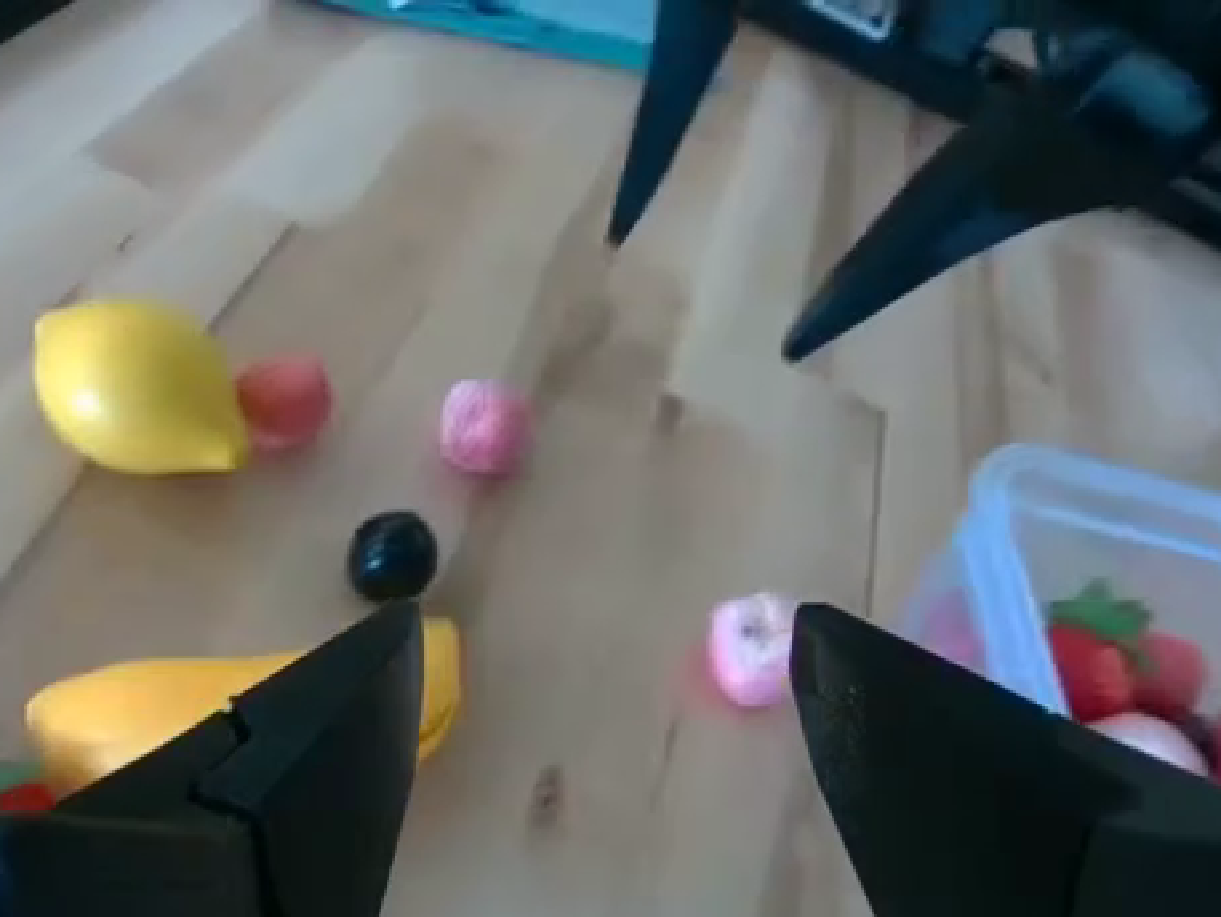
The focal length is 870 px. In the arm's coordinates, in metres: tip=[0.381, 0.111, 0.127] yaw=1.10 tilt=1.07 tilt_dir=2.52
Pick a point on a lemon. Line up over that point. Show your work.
Lemon: at (131, 371)
Spot straight below the gripper: (437, 891)
Gap right in the image ≈ -0.092 m
Gap up in the image ≈ 0.099 m
Image right, in the arm's axes = (cos(yaw), sin(yaw)) = (cos(1.10), sin(1.10)) = (0.454, 0.891)
Image up, in the arm's axes = (-sin(yaw), cos(yaw)) = (-0.891, 0.454)
Move = gap right * image right + gap up * image up = -0.092 * (0.454, 0.891) + 0.099 * (-0.891, 0.454) = (-0.130, -0.037) m
Target = tip + move = (0.381, 0.111) + (-0.130, -0.037) = (0.251, 0.074) m
Length of the move = sqrt((-0.130)^2 + (-0.037)^2) = 0.135 m
Lined up already (within 0.02 m)? 0.135 >= 0.02, so no
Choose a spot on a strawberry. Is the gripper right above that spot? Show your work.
Strawberry: at (1097, 625)
Spot straight below the gripper: (437, 891)
Gap right in the image ≈ 0.196 m
Gap up in the image ≈ 0.084 m
Image right, in the arm's axes = (cos(yaw), sin(yaw)) = (cos(1.10), sin(1.10)) = (0.454, 0.891)
Image up, in the arm's axes = (-sin(yaw), cos(yaw)) = (-0.891, 0.454)
Move = gap right * image right + gap up * image up = 0.196 * (0.454, 0.891) + 0.084 * (-0.891, 0.454) = (0.014, 0.213) m
Target = tip + move = (0.381, 0.111) + (0.014, 0.213) = (0.395, 0.324) m
Length of the move = sqrt(0.014^2 + 0.213^2) = 0.213 m
Lined up (within 0.02 m)? 0.213 >= 0.02, so no
